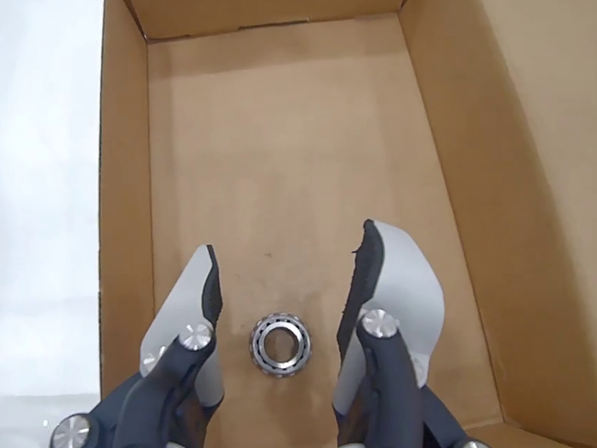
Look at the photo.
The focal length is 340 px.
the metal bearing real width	3.5 centimetres
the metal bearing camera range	19.8 centimetres
